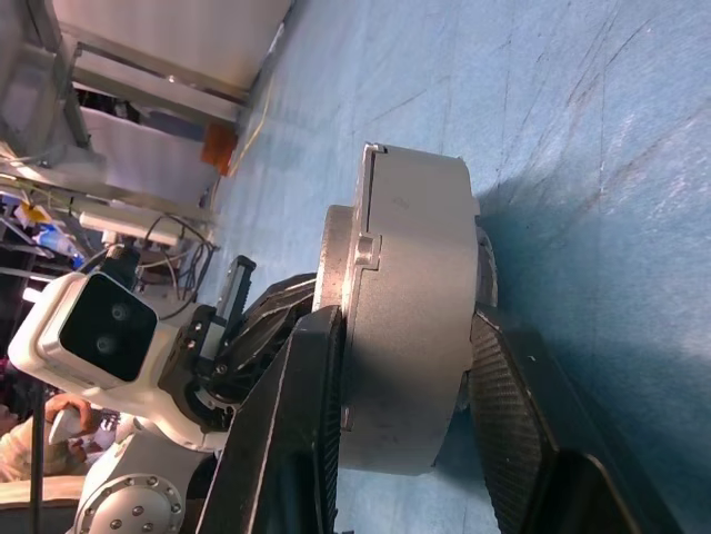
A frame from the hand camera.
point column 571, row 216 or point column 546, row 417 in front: Point column 546, row 417
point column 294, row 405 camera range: 6.7 centimeters
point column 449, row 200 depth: 10.2 centimeters
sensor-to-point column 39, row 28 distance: 79.4 centimeters
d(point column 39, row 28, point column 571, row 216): 101.2 centimeters
